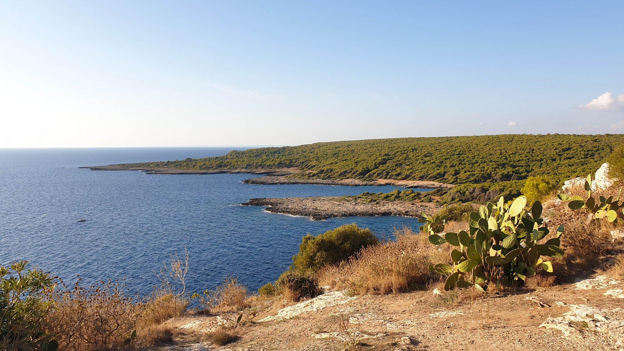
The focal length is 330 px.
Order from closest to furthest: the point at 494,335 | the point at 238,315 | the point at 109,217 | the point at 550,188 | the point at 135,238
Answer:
the point at 494,335 → the point at 238,315 → the point at 550,188 → the point at 135,238 → the point at 109,217

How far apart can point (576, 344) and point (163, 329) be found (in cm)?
794

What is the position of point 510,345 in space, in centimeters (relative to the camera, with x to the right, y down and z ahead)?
(267, 229, 439)

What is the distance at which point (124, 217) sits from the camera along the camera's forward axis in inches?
2052

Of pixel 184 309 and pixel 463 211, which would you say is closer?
pixel 184 309

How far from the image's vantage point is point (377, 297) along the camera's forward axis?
311 inches

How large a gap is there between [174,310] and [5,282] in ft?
21.8

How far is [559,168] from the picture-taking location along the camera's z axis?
6644cm

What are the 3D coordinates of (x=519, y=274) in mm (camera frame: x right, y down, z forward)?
(4113, 1955, 6473)

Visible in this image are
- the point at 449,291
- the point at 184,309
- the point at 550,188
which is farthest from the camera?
the point at 550,188

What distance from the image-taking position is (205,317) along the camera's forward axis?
986 centimetres

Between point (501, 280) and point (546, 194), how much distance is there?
15.7 metres

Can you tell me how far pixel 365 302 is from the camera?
25.3 ft

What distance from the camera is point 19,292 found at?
199 inches

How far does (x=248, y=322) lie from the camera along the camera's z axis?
7875 millimetres

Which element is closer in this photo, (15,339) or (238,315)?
(15,339)

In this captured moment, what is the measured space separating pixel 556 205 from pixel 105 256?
124 ft

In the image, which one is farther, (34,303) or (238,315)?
(238,315)

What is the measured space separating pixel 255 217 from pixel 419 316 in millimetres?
47271

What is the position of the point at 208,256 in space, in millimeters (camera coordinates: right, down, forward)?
(-10697, 8346, 33750)

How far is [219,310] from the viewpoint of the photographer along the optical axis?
1069 centimetres

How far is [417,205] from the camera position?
57.1 meters

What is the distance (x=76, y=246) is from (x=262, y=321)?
126 feet
